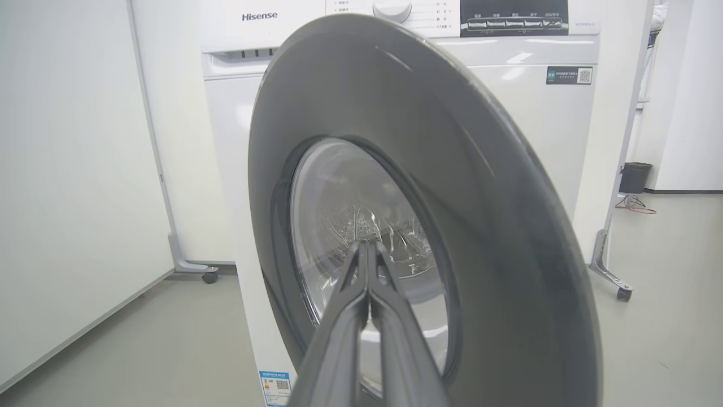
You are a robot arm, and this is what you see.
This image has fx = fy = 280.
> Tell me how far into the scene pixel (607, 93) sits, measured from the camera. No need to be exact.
About 951 millimeters from the camera.
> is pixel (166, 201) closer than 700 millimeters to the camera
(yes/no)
no
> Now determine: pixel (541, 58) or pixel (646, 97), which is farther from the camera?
That's pixel (646, 97).
